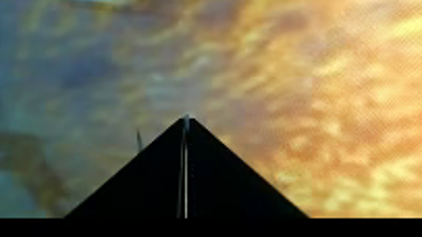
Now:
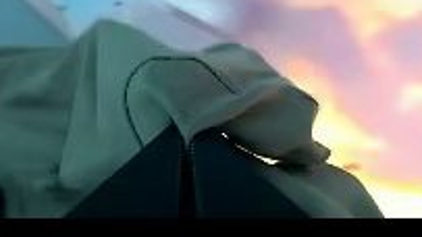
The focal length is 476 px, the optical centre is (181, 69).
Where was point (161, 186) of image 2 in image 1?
on the gripper
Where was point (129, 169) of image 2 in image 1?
on the gripper
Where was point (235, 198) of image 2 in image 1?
on the gripper
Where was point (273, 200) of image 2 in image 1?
on the gripper
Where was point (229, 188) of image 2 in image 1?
on the gripper
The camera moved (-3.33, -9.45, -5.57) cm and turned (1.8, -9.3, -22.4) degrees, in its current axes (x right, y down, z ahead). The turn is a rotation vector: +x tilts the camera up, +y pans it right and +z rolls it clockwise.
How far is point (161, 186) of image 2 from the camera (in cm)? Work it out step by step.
Same point in image 1: it moves with the camera, so can't triangulate
Estimated depth ≈ 11.4 cm
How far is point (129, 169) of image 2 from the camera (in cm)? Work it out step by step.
Same point in image 1: it moves with the camera, so can't triangulate
Estimated depth ≈ 12.3 cm
